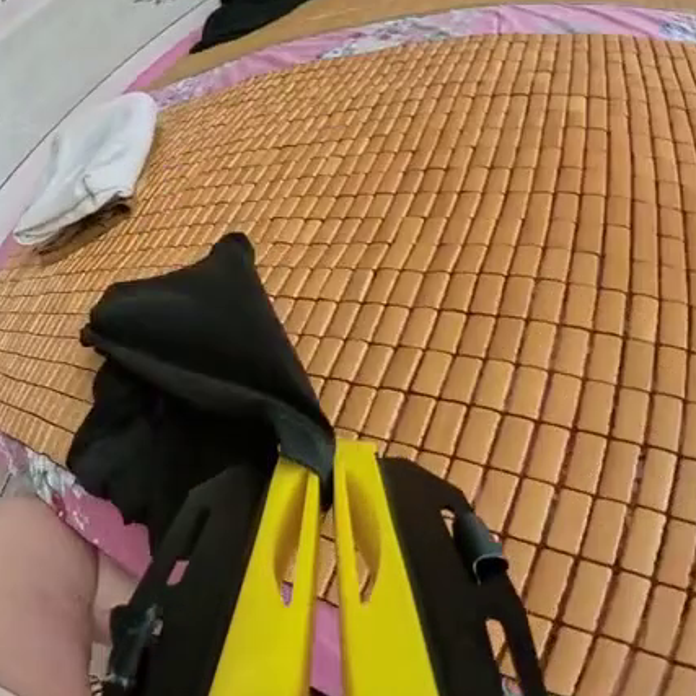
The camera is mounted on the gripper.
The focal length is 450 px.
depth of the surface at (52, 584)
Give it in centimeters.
Approx. 31.9 cm.
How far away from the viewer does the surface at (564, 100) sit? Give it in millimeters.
Approx. 437 mm.
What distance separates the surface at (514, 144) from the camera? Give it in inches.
Approx. 16.5 in.
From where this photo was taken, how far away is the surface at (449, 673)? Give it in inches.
Approx. 2.2 in.
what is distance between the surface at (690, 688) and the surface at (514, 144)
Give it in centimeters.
Approx. 45.2 cm.
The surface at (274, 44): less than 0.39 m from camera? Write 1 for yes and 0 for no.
0
